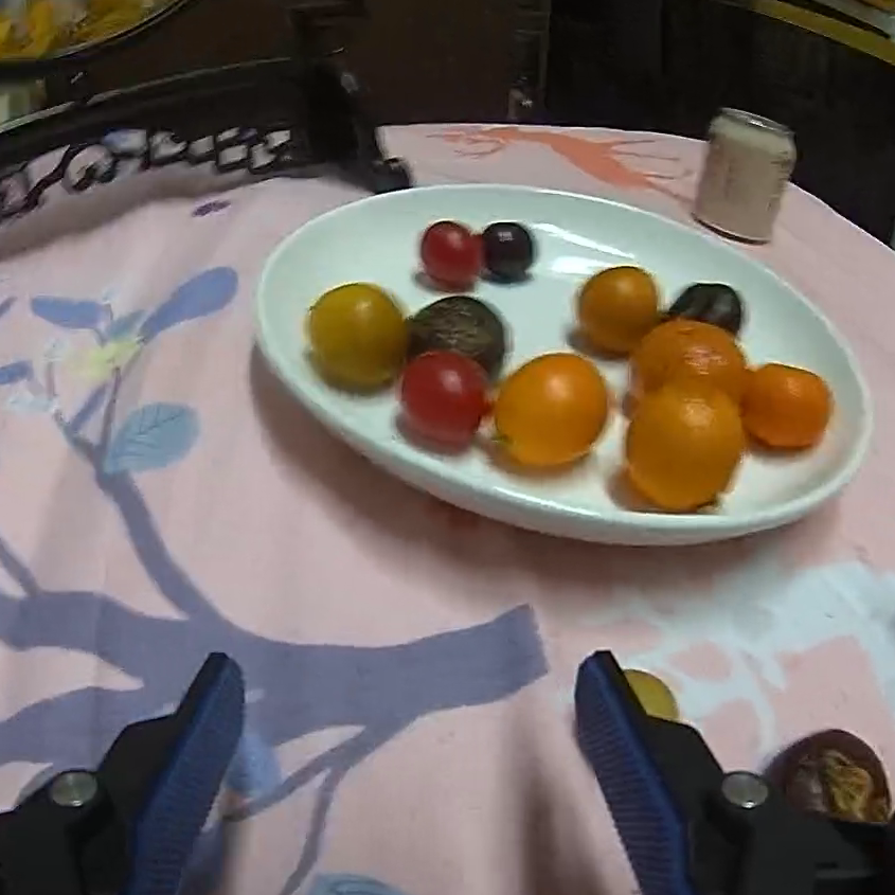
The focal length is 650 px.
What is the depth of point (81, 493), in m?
0.199
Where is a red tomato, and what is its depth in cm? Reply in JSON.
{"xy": [447, 403], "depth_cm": 20.1}
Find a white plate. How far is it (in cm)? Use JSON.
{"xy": [370, 239], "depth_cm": 30.1}
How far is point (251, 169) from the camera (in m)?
0.403
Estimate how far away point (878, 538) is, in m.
0.206
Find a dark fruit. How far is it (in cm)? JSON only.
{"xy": [464, 326], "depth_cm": 22.8}
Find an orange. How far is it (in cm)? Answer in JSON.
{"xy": [788, 403], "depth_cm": 20.7}
